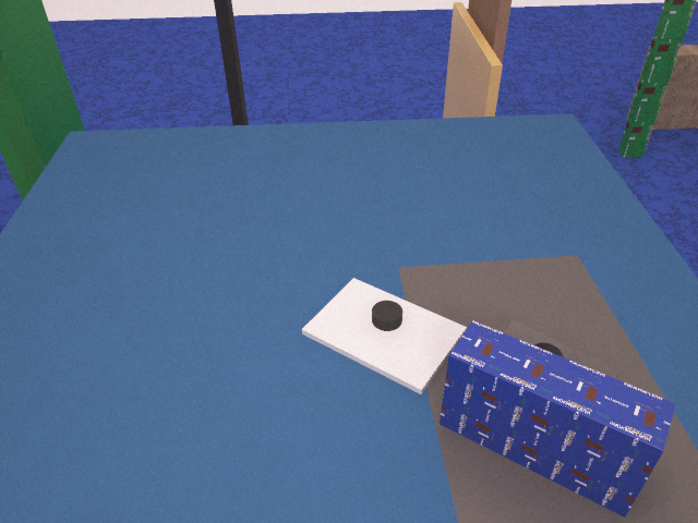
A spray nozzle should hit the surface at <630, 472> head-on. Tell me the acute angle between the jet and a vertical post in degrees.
90

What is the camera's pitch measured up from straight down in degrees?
50

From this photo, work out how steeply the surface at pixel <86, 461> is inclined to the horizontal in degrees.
0

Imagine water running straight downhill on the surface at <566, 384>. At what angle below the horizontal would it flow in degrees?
0

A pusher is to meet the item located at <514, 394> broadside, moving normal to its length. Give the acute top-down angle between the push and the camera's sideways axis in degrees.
56

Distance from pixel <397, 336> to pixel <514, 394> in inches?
9

